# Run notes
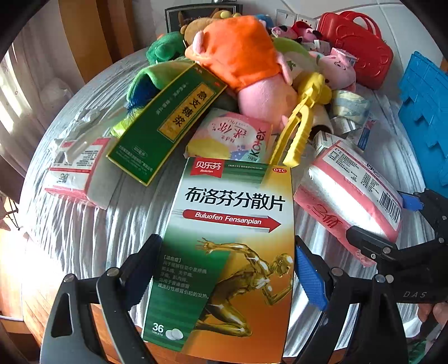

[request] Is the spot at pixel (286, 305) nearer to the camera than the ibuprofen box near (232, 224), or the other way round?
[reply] The spot at pixel (286, 305).
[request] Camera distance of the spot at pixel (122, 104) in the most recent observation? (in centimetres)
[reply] 30.9 centimeters.
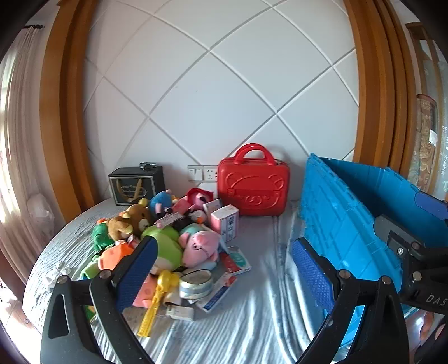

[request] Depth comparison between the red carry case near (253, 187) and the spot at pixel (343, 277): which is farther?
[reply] The red carry case near (253, 187).
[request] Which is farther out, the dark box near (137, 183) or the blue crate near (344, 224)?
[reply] The dark box.
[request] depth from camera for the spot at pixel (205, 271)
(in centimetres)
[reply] 39.9 centimeters.
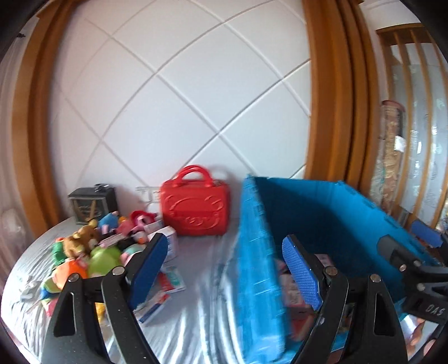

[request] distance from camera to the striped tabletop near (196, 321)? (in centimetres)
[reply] 35.8 centimeters.
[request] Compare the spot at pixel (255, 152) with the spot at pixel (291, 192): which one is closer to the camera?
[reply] The spot at pixel (291, 192).
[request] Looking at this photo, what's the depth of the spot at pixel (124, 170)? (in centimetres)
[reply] 76.0 centimeters.
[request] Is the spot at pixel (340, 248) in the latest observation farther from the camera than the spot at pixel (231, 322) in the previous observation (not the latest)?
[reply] Yes.
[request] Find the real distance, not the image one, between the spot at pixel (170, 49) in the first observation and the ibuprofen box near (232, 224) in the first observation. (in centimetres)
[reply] 40.3 centimeters.
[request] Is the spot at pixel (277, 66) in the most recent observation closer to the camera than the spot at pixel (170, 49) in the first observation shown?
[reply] No.
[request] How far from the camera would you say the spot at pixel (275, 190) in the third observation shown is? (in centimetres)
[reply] 62.8 centimeters.
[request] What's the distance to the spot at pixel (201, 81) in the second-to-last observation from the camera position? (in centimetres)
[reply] 65.2 centimeters.
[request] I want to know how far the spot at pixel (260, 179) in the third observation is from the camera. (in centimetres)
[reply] 62.2 centimeters.
